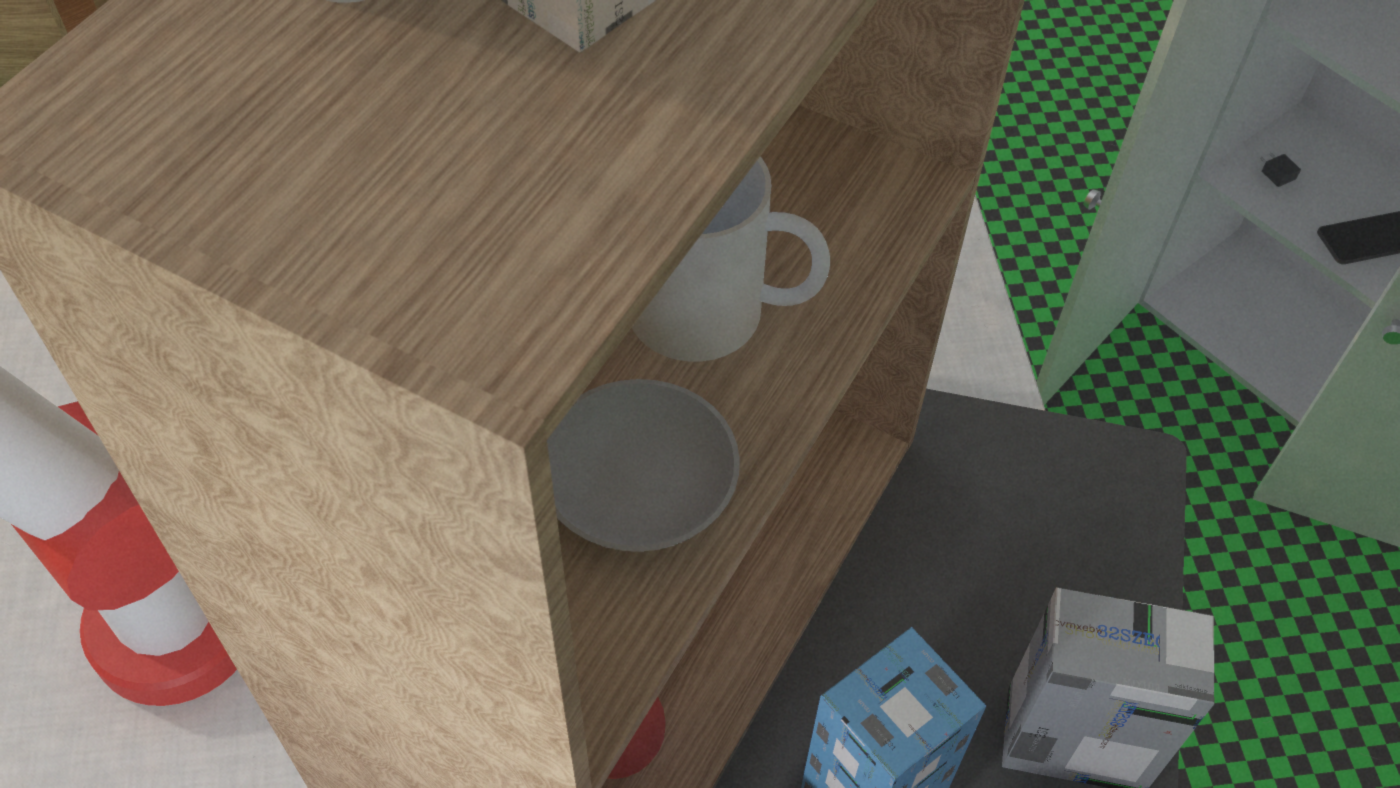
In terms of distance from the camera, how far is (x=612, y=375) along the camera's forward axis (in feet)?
2.679

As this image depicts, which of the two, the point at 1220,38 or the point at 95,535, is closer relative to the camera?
the point at 95,535

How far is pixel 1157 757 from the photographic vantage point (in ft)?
3.145

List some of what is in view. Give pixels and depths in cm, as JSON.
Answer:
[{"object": "box", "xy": [1108, 690], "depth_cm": 89.4}]

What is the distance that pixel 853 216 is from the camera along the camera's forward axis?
89.1 centimetres

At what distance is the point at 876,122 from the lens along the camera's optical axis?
0.924 meters

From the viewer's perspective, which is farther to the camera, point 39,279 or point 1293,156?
point 1293,156

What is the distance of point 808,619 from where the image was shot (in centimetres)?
107.8

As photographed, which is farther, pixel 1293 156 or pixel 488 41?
pixel 1293 156

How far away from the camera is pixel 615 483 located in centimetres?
77.0

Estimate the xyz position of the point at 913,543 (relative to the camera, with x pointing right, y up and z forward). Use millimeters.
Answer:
(170, -119, 1129)

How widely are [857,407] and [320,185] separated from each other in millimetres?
749

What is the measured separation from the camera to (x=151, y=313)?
481 mm

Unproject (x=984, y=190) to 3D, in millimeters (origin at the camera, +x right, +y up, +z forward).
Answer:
(506, 362, 2524)

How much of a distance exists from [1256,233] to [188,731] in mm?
2002

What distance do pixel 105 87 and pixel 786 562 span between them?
709 millimetres

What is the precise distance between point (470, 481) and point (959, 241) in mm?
589

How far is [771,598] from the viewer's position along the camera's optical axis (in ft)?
3.564
